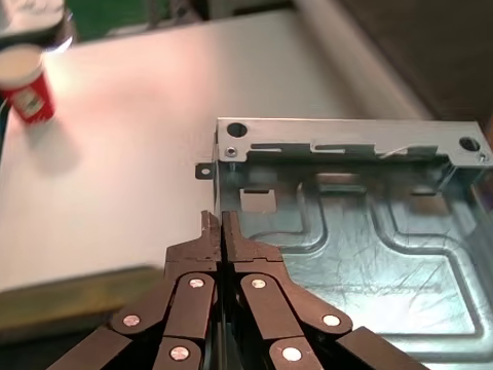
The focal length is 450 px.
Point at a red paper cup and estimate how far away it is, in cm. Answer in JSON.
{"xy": [15, 66], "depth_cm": 70.9}
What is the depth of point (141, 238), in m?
0.590
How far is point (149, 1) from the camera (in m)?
2.539
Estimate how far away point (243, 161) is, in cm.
18.4
